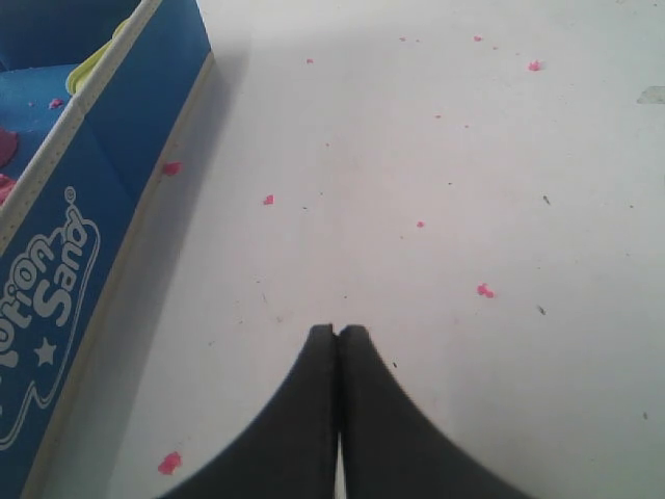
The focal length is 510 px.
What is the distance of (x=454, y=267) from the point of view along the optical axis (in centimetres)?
28.1

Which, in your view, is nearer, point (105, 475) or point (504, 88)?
point (105, 475)

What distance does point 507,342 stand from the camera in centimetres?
24.7

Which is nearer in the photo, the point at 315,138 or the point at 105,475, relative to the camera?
the point at 105,475

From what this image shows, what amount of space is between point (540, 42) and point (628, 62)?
69mm

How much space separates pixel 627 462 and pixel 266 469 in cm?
19.9

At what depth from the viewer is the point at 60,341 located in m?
0.249

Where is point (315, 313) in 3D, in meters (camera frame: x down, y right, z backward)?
(0.046, -0.008, -0.272)

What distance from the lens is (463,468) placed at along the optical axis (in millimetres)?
65

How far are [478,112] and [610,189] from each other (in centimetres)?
10.8

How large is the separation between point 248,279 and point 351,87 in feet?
0.657

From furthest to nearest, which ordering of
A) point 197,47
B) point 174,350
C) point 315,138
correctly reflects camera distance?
point 197,47 → point 315,138 → point 174,350

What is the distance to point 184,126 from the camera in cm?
40.8

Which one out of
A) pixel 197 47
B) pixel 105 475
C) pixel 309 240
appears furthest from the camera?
pixel 197 47

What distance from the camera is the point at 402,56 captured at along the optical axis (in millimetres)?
441

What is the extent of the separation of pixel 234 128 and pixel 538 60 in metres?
0.247

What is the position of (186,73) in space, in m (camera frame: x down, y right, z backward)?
(-0.124, -0.117, -0.418)

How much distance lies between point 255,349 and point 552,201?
0.632 ft

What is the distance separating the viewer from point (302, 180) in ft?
1.138

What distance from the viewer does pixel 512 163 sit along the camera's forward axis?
1.090ft

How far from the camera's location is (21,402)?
0.220 metres

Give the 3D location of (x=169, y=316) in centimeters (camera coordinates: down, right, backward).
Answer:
(5.0, -8.9, -28.3)
